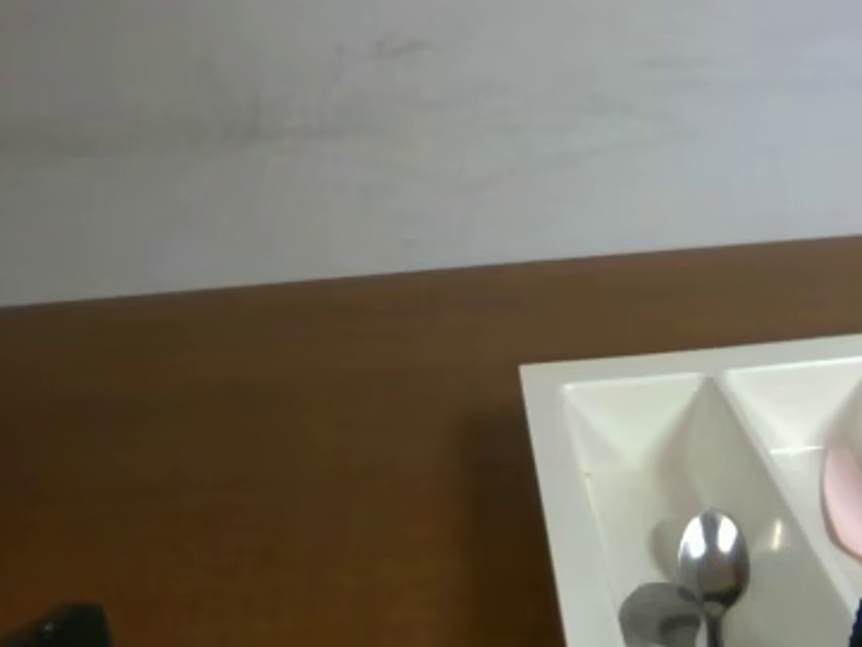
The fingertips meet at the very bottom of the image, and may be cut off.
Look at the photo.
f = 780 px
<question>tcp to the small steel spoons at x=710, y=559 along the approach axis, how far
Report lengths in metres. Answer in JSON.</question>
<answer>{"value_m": 0.17}</answer>
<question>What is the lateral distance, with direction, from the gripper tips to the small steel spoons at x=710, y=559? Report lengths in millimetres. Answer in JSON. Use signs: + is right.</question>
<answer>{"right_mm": 88}</answer>
